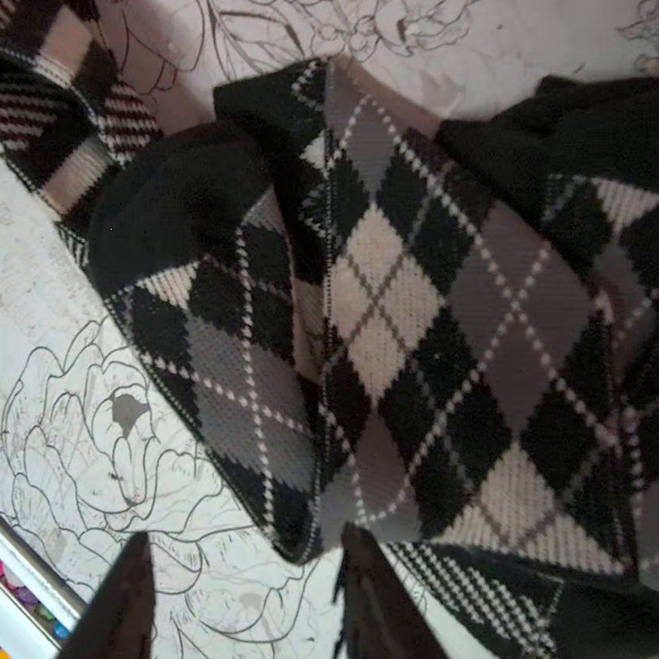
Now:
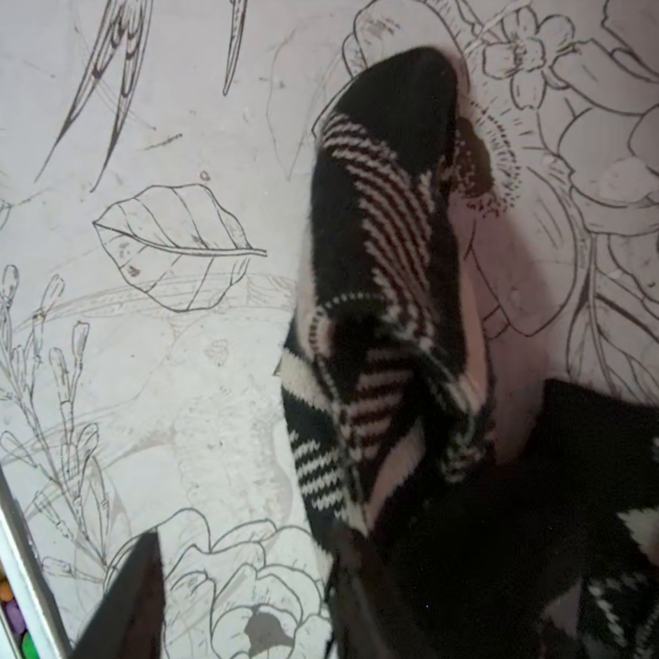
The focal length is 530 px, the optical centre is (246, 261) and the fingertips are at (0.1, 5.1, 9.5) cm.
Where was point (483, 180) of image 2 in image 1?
out of view
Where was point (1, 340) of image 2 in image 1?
out of view
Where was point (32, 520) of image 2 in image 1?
out of view
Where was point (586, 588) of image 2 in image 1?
[288, 212]
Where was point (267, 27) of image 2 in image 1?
out of view
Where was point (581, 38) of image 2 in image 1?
out of view
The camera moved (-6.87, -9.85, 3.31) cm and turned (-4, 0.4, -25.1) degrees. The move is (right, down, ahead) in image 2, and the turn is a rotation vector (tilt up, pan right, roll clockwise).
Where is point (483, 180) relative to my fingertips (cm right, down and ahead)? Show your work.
Match in image 1: out of view, so can't triangulate
Depth ~ 15.1 cm
Right of the camera = (x - centre x) * depth / focal length = (483 - 246) * 15.1 / 530 = 6.8 cm
Down from the camera = (y - centre y) * depth / focal length = (180 - 261) * 15.1 / 530 = -2.3 cm
Offset = (right, down, depth) - fingertips = (6.8, -2.3, 15.1) - (0.1, 5.1, 9.5) = (6.7, -7.4, 5.6) cm
Between the fingers? no
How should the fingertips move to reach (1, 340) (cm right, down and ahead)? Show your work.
Match in image 1: out of view, so can't triangulate
Depth ~ 19.2 cm
Right of the camera ~ -8.9 cm
Down from the camera ~ 2.6 cm
Offset = (right, down, depth) - fingertips = (-8.9, 2.6, 19.2) - (0.1, 5.1, 9.5) = (-9.0, -2.5, 9.7) cm
Between the fingers? no
